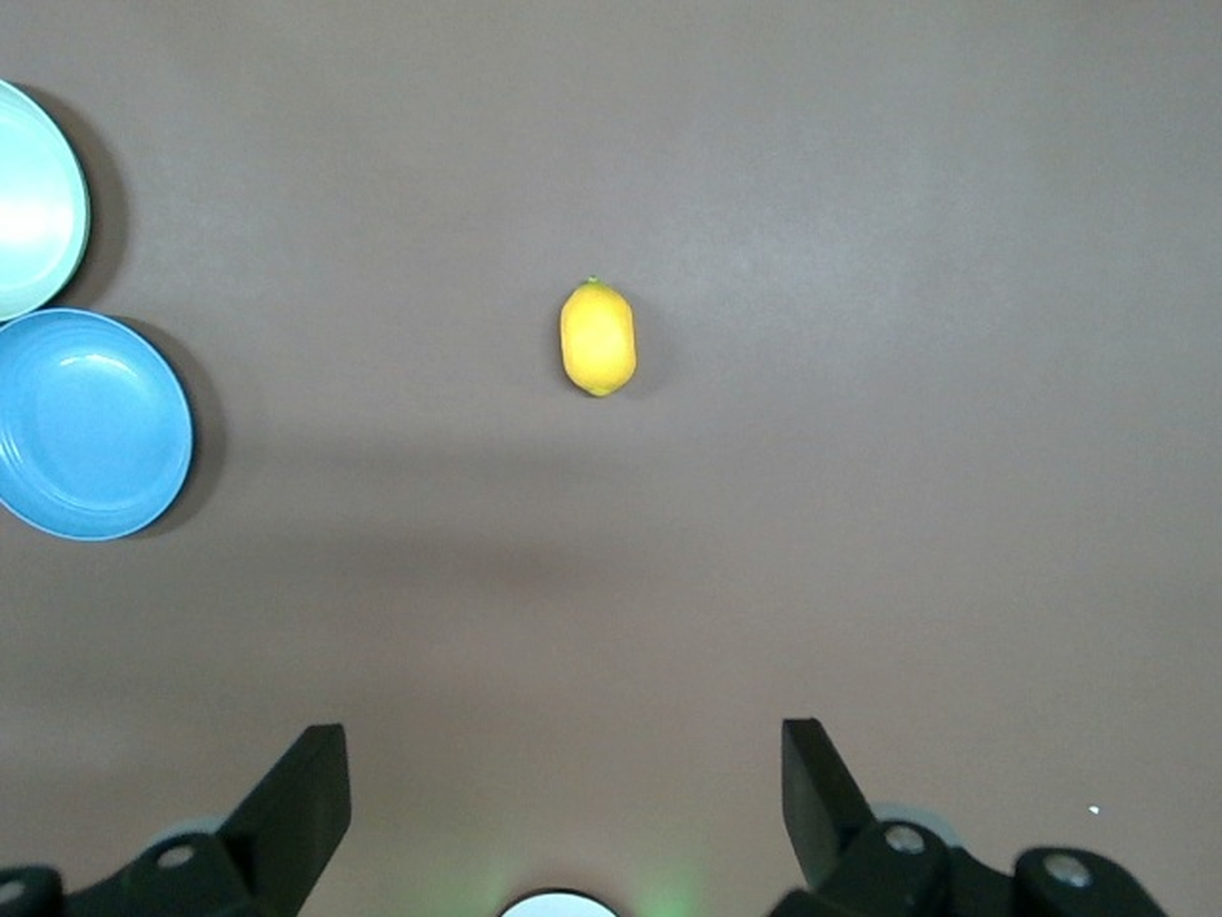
Input: will need to grip the lemon, how wide is it
Output: About 2.1in
Input: how long is the lemon
Output: About 3.5in
Input: In terms of depth, which comes first from the camera: the blue plate at [96, 415] or the lemon?
Output: The lemon
